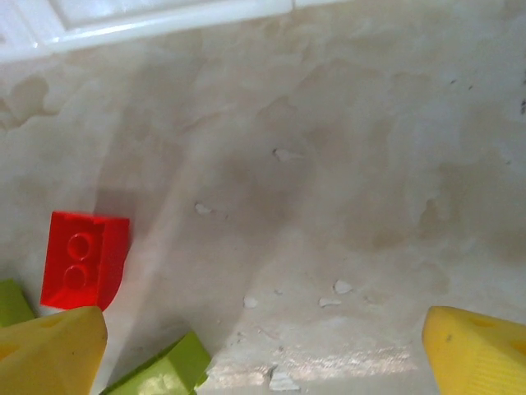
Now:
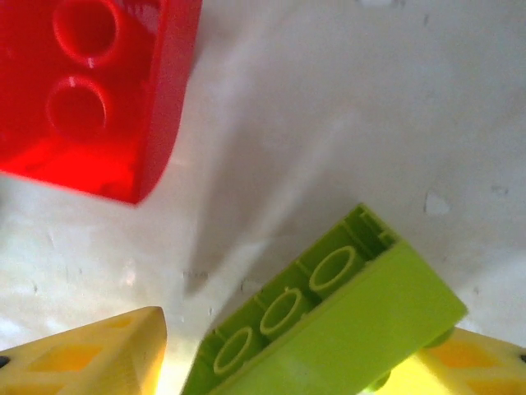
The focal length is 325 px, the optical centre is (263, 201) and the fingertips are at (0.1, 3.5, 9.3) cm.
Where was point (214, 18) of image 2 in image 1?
[140, 222]
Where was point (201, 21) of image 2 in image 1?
[133, 226]
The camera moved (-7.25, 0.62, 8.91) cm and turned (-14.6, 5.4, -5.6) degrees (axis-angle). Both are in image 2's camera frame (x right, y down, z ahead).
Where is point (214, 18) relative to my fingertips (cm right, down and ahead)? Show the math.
Same point in image 1: (140, 222)
Lens distortion: small
Without the rotation = (140, 222) rotated by (14.6, -5.4, 5.6) degrees = (103, 123)
Disparity in x = 103 - 214 = -111 px
Pixels from centre = 103 - 263 = -160 px
Depth = (focal length * move right - pixels from centre * move ahead) / disparity = (325 * (-7.25) - (-160) * 8.91) / (-111) = (-2356.25 - (-1425.6)) / (-111) = -930.65 / (-111) = 8.4 cm
Right of the camera = (x - centre x) * depth / focal length = (214 - 263) * 8.4 / 325 = -1.3 cm
Down from the camera = (y - centre y) * depth / focal length = (18 - 201) * 8.4 / 325 = -4.7 cm
Offset = (right, down, depth) - fingertips = (-1.3, -4.7, 8.4) - (0.1, 3.5, 9.3) = (-1.4, -8.2, -0.9) cm
Is that point where the fingertips would close? no
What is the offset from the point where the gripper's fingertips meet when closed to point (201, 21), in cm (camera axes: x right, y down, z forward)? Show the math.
Same point in image 1: (133, 226)
Lens distortion: small
Without the rotation = (133, 226) rotated by (14.6, -5.4, 5.6) degrees = (95, 126)
Disparity in x = 95 - 201 = -106 px
Pixels from centre = 95 - 263 = -168 px
Depth = (focal length * move right - pixels from centre * move ahead) / disparity = (325 * (-7.25) - (-168) * 8.91) / (-106) = (-2356.25 - (-1496.88)) / (-106) = -859.37 / (-106) = 8.1 cm
Right of the camera = (x - centre x) * depth / focal length = (201 - 263) * 8.1 / 325 = -1.5 cm
Down from the camera = (y - centre y) * depth / focal length = (21 - 201) * 8.1 / 325 = -4.5 cm
Offset = (right, down, depth) - fingertips = (-1.5, -4.5, 8.1) - (0.1, 3.5, 9.3) = (-1.6, -8.0, -1.2) cm
Is that point where the fingertips would close? no
